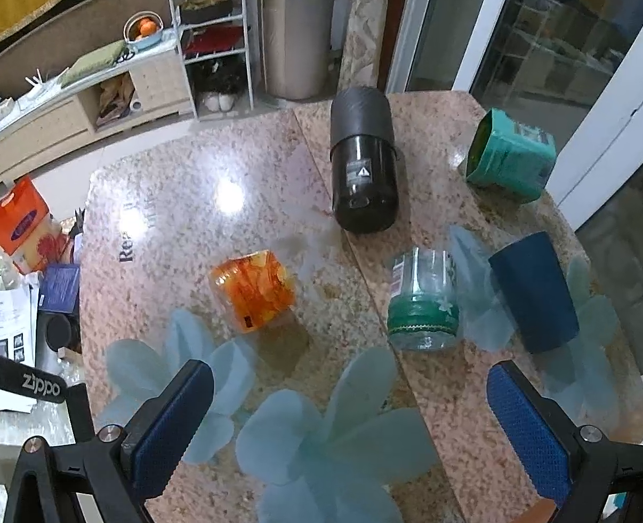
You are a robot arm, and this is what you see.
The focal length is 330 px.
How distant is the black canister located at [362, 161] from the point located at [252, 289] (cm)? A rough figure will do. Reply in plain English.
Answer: Around 17cm, point to point.
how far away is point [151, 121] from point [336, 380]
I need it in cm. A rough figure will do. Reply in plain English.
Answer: approx 185cm
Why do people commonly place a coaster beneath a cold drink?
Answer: A coaster catches condensation and thereby protects the surface from water marks.
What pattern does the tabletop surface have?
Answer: The tabletop has a speckled, stone-like pattern in pinkish-beige tones.
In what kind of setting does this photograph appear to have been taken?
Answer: It appears to have been taken indoors, in a home-like room with a low cabinet and glazed doors.
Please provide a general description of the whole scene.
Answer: Several containers, including a black one, a clear one with a green band and a dark blue one, are placed on a speckled surface with an orange package and pale blue flower-shaped pieces. Black gripper parts with blue pads enter from the lower corners. A low cabinet, a metal rack and glazed doors are visible in the background.
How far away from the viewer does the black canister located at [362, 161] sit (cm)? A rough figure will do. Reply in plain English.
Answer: 32cm.
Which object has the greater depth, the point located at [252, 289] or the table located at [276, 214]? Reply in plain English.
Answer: I'd go with the table.
